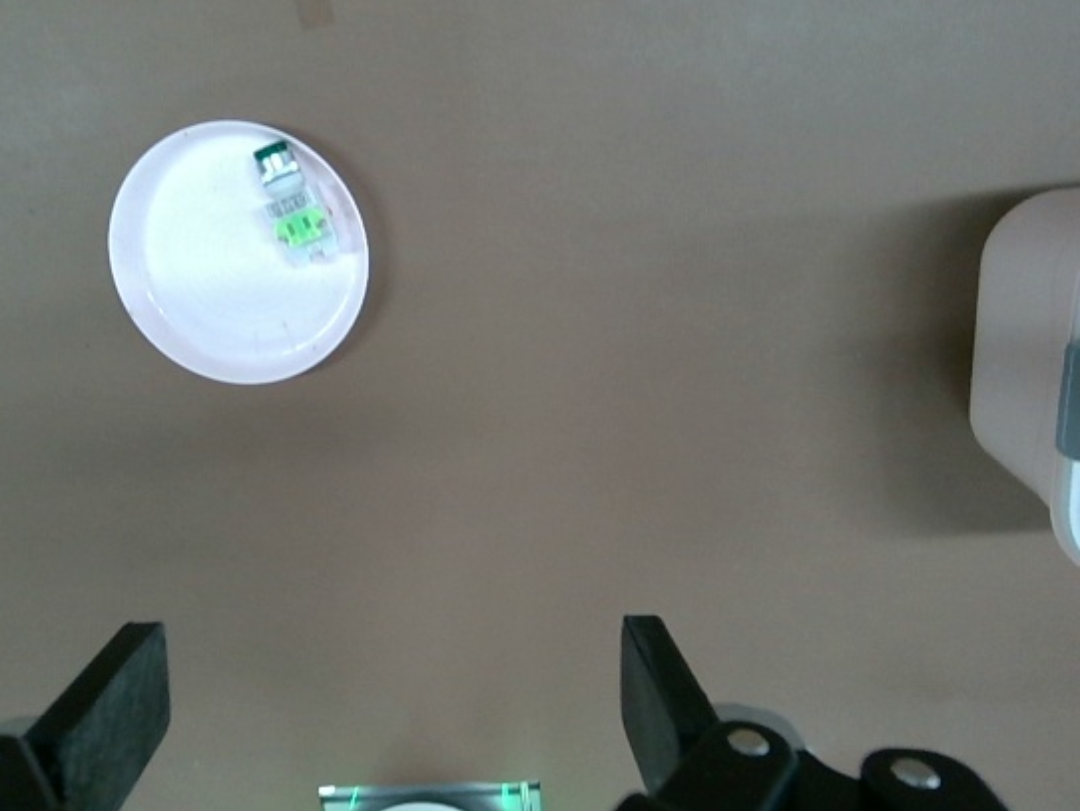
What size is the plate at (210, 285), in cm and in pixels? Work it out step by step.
True span ~ 18.6 cm
Edge pixels: (239, 122), (239, 383)
Span in the image = 383 - 122 = 261 px
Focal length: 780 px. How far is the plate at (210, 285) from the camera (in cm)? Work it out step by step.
Distance from the camera = focal length * true span / span in the image = 780 * 18.6 / 261 = 55.6 cm
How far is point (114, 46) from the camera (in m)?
0.524
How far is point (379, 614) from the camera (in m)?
0.633
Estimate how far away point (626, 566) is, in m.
0.609
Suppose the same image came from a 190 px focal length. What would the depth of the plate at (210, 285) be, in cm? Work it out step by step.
Distance from the camera = focal length * true span / span in the image = 190 * 18.6 / 261 = 13.5 cm
